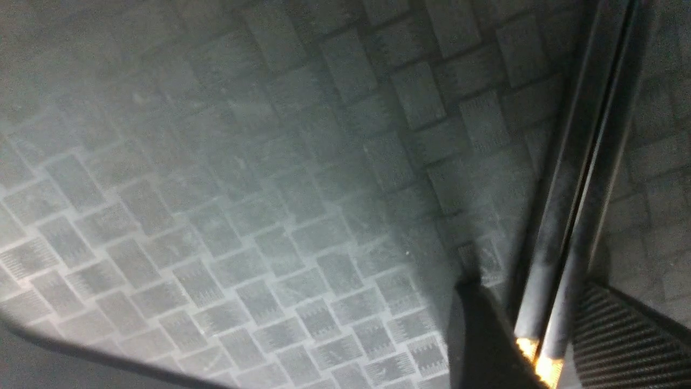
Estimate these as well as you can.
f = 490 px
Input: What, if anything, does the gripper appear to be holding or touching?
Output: The gripper appears to have a pair of slender dark sticks between its fingers.
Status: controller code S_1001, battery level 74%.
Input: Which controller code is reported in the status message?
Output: The reported controller code is S_1001.
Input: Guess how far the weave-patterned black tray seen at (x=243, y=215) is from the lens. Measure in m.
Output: 0.108 metres
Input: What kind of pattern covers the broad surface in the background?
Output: A basket-weave pattern
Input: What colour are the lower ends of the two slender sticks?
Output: Yellow-orange
